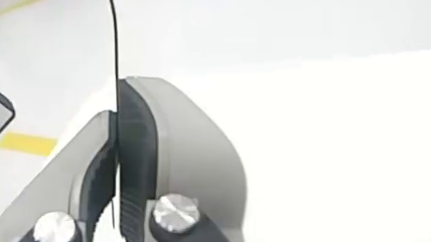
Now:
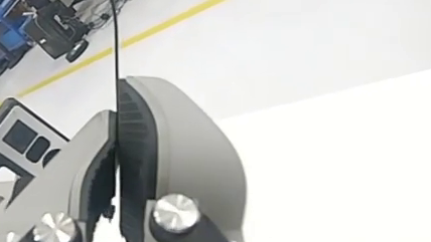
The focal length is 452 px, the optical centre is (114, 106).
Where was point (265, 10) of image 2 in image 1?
out of view
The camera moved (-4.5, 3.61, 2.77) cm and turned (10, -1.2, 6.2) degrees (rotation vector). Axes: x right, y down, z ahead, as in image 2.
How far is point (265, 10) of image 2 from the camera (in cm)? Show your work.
In image 1: out of view, so can't triangulate
Estimated depth ≈ 216.4 cm
